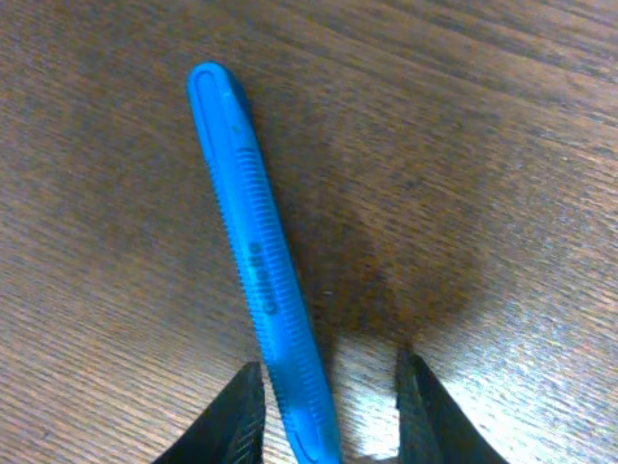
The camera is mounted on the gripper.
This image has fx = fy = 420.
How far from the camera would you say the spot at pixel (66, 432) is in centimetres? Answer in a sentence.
The depth of the spot at pixel (66, 432) is 11.3 cm.
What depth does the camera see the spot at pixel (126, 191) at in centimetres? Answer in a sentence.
The estimated depth of the spot at pixel (126, 191) from the camera is 10.2 cm.
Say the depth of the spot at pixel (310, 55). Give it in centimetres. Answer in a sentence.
The spot at pixel (310, 55) appears at a camera distance of 9.1 cm.
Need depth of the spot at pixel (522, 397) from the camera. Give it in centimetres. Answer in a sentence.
The spot at pixel (522, 397) has a depth from the camera of 9.5 cm.
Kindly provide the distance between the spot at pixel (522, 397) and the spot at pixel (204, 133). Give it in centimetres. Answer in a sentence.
The spot at pixel (204, 133) lies at a distance from the spot at pixel (522, 397) of about 9.2 cm.
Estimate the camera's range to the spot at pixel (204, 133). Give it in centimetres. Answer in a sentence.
The distance between the lens and the spot at pixel (204, 133) is 8.7 cm.
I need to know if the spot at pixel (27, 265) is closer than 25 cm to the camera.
Yes.
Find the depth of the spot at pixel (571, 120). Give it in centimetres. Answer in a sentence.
Along the camera's viewing axis, the spot at pixel (571, 120) is 8.6 cm out.
